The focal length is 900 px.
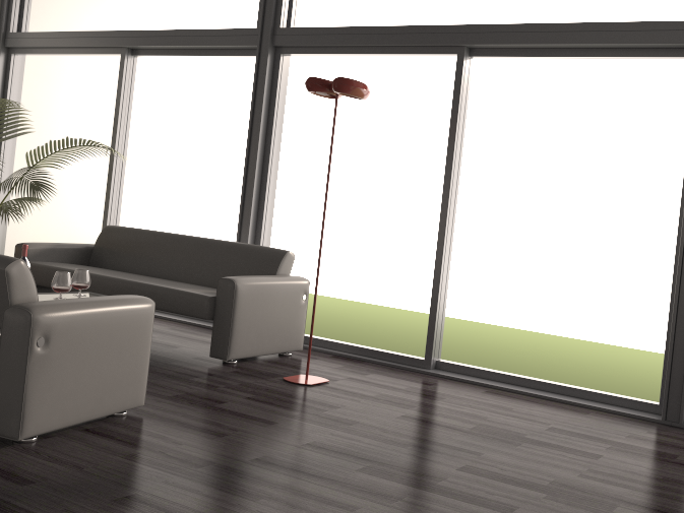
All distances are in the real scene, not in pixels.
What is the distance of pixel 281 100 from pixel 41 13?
345cm

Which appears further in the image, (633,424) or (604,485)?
(633,424)

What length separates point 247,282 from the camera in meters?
5.66

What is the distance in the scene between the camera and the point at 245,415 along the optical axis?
4379 mm

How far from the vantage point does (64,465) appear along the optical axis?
3348 mm

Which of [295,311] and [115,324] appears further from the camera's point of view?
[295,311]

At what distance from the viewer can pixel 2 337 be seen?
11.5 feet

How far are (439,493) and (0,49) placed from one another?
22.3 feet

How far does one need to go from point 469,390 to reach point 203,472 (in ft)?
8.38

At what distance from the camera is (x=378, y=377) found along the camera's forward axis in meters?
5.75

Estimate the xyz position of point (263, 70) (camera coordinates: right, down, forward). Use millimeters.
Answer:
(-599, -1423, 6836)

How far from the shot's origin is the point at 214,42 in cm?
712

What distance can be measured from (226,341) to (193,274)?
106cm

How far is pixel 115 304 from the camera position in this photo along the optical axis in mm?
3930

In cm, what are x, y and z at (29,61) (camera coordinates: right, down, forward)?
(-309, -193, 888)

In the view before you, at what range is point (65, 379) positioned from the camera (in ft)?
12.0

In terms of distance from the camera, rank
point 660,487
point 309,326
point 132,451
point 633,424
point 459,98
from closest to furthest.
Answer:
point 132,451 → point 660,487 → point 633,424 → point 459,98 → point 309,326

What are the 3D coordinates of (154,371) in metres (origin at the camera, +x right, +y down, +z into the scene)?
(-1.07, 0.65, 5.21)

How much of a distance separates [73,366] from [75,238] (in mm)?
6253

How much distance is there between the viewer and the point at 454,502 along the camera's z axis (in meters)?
3.39

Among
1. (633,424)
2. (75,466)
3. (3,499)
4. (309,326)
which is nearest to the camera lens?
(3,499)

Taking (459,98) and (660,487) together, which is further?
(459,98)

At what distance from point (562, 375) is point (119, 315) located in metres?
3.75
